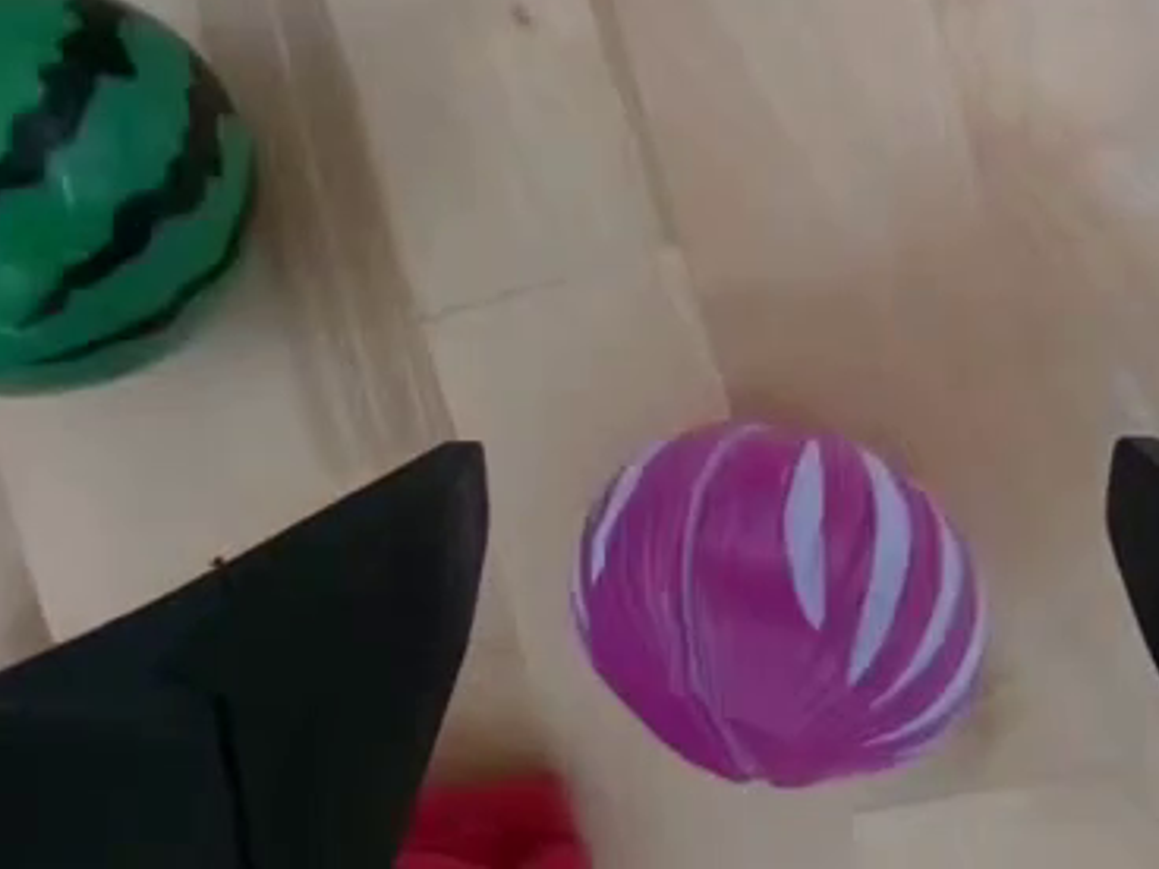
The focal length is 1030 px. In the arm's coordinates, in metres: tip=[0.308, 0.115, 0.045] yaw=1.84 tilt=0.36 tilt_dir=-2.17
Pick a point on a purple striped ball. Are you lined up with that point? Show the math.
Purple striped ball: pixel (776, 609)
Going straight down, the gripper lands at: (813, 449)
Error right in the image ≈ -0.003 m
Error up in the image ≈ -0.017 m
Image right, in the arm's axes = (cos(yaw), sin(yaw)) = (cos(1.84), sin(1.84)) = (-0.266, 0.964)
Image up, in the arm's axes = (-sin(yaw), cos(yaw)) = (-0.964, -0.266)
Move = error right * image right + error up * image up = -0.003 * (-0.266, 0.964) + (-0.017) * (-0.964, -0.266) = (0.017, 0.002) m
New position = tip + move = (0.308, 0.115) + (0.017, 0.002) = (0.325, 0.117) m
Distance to move = sqrt(0.017^2 + 0.002^2) = 0.017 m
Lined up (within 0.02 m)? 0.017 < 0.02, so yes
